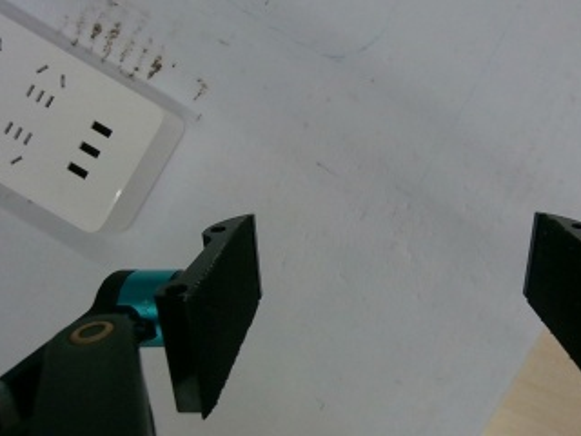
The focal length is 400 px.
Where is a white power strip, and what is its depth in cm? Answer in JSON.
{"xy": [73, 140], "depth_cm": 22.8}
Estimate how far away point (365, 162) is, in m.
0.26
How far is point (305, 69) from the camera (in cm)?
25.8
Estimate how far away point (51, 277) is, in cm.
25.7
